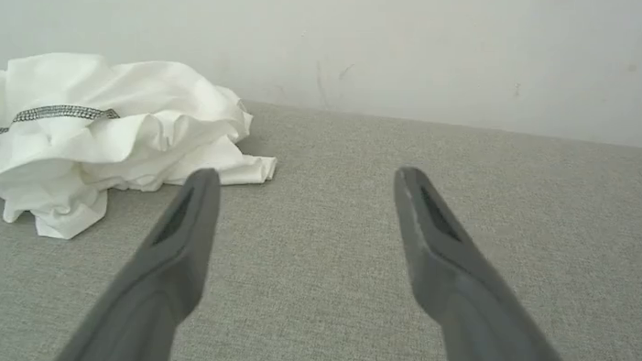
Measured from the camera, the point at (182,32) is 25 in away.
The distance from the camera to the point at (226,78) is 26 in.
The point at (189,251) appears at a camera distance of 3 in.
